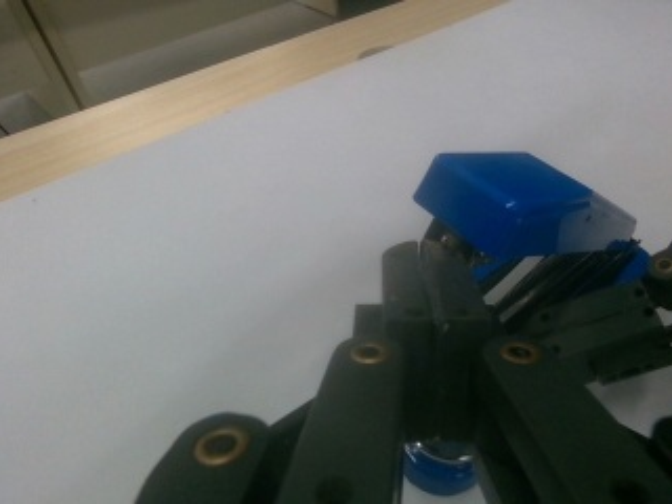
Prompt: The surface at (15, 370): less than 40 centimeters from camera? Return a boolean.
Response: true

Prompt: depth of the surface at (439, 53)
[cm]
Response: 32 centimeters

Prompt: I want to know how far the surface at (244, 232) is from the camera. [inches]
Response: 8 inches

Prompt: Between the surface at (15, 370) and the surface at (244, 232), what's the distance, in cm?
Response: 10 centimeters

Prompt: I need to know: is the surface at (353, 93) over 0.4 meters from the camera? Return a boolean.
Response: false

